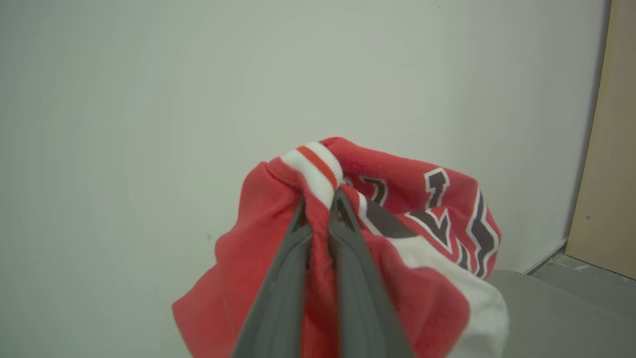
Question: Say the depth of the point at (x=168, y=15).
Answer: 28.8 centimetres

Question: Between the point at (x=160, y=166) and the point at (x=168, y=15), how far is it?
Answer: 19.1 centimetres

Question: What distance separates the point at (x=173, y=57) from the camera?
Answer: 30.0 centimetres

